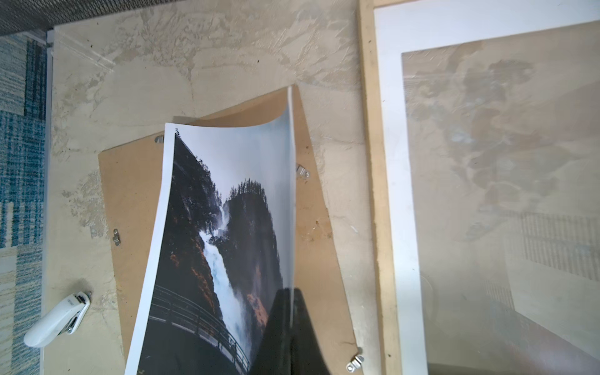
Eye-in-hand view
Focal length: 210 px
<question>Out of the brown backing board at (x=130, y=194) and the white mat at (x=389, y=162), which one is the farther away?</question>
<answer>the brown backing board</answer>
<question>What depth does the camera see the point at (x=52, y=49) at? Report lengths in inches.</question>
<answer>13.6in</answer>
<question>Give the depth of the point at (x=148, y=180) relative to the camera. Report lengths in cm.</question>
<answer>28.6cm</answer>
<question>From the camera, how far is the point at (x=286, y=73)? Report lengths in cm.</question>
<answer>25.7cm</answer>
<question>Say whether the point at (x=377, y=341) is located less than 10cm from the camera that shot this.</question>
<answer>no</answer>
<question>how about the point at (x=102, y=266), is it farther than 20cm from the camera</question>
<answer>yes</answer>
